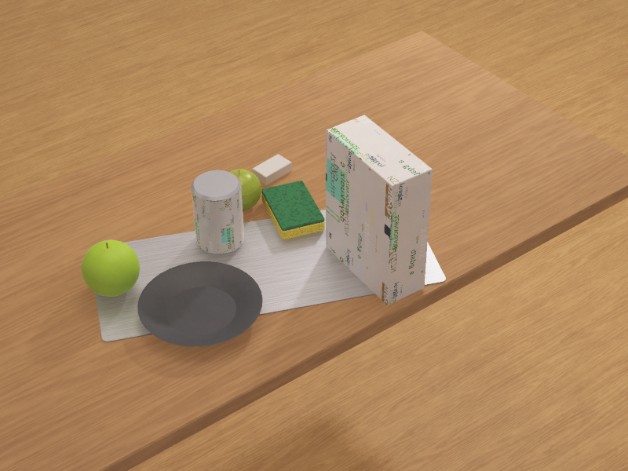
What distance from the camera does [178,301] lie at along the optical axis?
1.67m

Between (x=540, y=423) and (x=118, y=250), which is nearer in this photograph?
(x=118, y=250)

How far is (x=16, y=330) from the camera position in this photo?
5.366ft

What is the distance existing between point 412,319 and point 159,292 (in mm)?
1067

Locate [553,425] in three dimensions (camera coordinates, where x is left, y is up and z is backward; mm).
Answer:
(-494, -392, -2390)

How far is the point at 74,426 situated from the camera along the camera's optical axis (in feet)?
4.91

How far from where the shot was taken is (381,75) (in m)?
2.15

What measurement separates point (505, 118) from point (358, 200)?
0.52 metres

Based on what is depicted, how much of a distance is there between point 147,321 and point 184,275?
11.1 centimetres

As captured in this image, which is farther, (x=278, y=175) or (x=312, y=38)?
(x=312, y=38)

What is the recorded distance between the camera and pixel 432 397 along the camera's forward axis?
2451 mm

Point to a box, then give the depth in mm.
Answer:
(377, 208), 1584 mm

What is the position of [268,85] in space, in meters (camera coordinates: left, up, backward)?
(0.133, 0.439, -3.399)

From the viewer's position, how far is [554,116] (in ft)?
6.68

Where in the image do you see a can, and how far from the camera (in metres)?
(217, 211), 1.697 metres

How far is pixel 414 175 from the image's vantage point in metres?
1.54

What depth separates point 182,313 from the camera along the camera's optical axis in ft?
5.41

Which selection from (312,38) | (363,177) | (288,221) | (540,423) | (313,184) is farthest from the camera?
(312,38)

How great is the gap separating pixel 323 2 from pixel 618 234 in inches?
54.93
